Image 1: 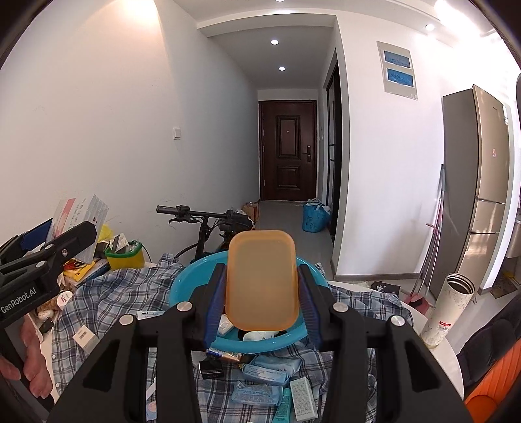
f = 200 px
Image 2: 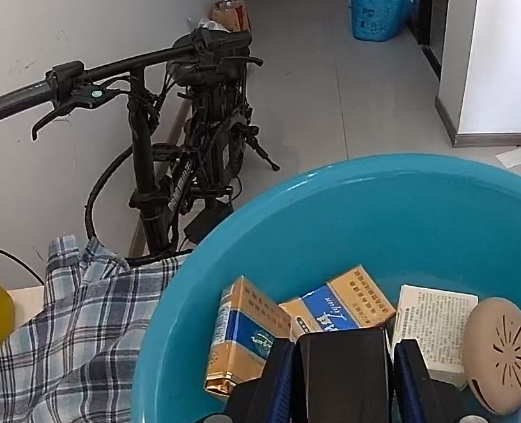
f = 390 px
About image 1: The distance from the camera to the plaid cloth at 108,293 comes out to 444 millimetres.
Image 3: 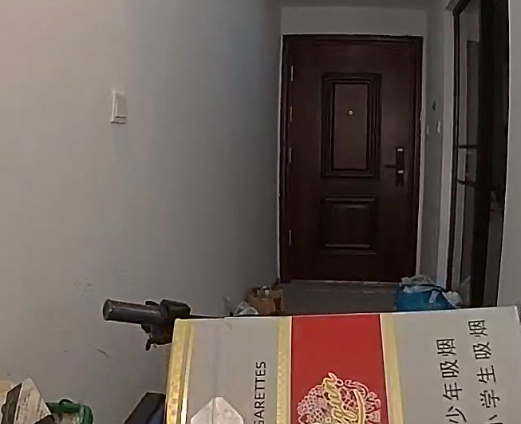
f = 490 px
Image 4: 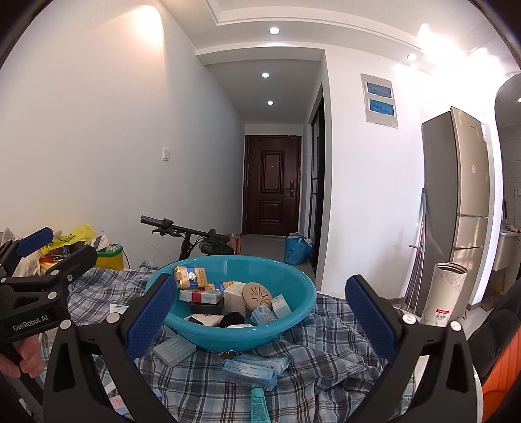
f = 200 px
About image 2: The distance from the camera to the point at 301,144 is 1677 millimetres.
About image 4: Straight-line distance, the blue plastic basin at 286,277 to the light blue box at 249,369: 270 millimetres.
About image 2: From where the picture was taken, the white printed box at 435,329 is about 229 millimetres away.
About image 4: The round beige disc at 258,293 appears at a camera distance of 416 millimetres.
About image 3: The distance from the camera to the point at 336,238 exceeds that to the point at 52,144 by 3218 millimetres.
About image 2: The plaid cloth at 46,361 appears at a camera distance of 338 millimetres.
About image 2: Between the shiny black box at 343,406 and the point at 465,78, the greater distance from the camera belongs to the point at 465,78.
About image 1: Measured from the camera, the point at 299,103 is 3607 millimetres away.
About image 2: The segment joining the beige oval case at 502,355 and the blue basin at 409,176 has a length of 149 millimetres.
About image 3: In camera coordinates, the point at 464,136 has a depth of 2824 millimetres.
